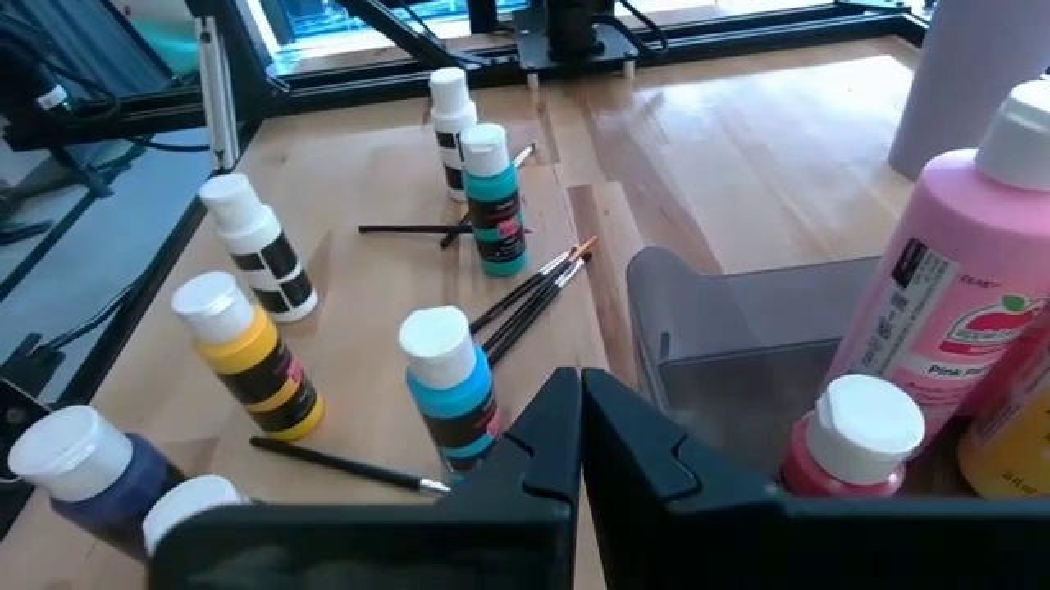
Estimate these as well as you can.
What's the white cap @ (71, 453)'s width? 0.033 meters
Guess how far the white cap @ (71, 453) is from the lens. 0.179 meters
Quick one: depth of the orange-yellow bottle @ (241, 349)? 0.242 meters
